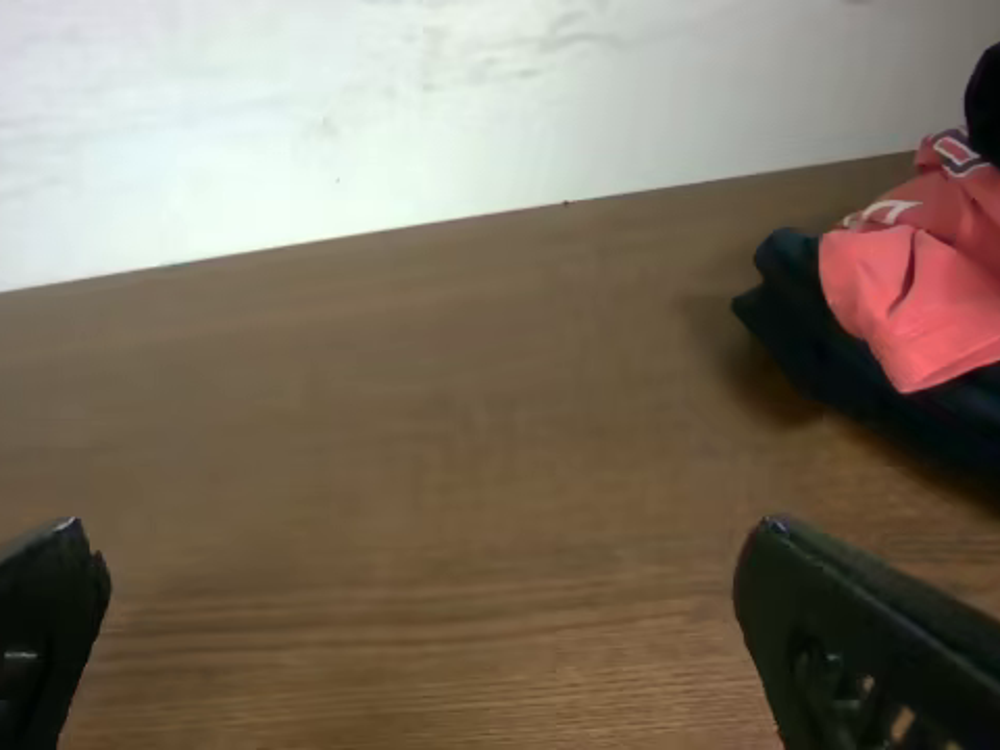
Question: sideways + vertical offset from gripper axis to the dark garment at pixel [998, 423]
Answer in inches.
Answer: 8.7 to the right, then 2.1 down

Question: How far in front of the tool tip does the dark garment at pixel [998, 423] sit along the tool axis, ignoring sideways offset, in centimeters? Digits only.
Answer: 15.4

